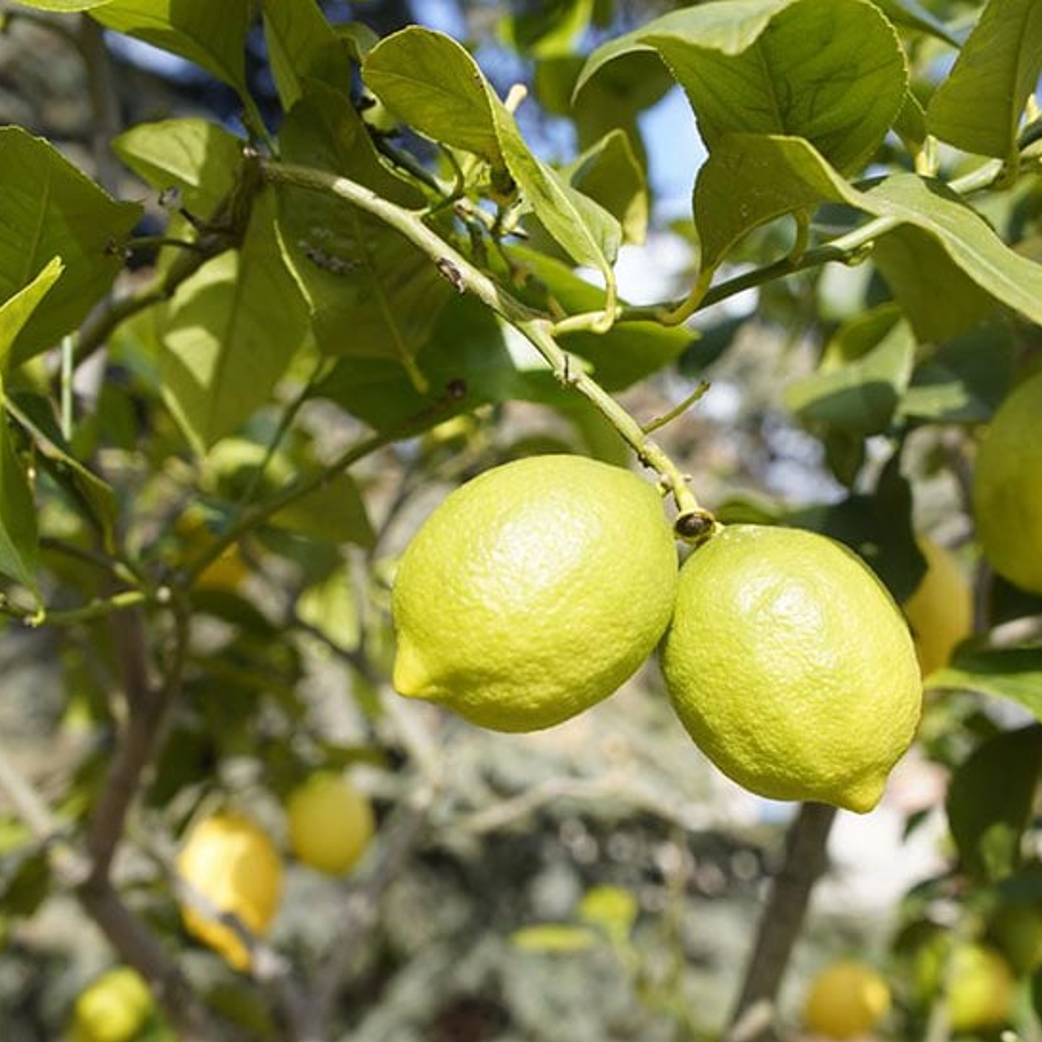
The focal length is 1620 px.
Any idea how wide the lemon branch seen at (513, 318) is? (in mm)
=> 6 millimetres
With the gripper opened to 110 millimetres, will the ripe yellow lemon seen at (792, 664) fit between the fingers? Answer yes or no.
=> yes
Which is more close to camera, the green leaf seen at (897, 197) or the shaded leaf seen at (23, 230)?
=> the green leaf
